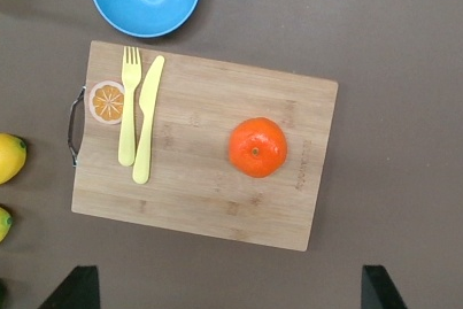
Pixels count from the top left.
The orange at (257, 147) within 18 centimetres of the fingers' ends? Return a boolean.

false

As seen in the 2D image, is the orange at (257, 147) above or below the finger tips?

above

